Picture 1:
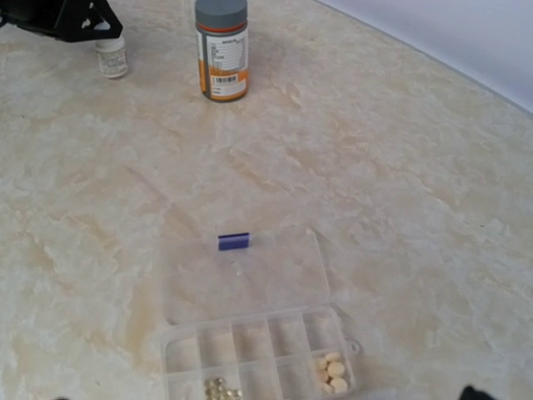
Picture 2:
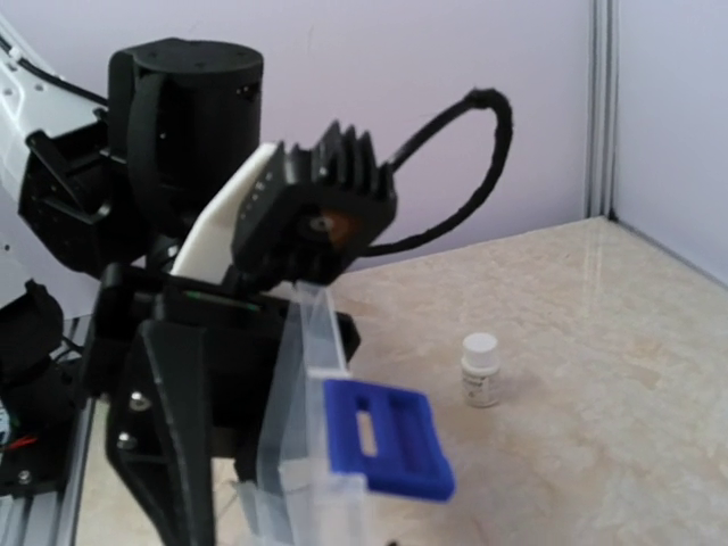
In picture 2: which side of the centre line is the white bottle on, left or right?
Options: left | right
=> right
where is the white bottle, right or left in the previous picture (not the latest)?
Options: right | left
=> left
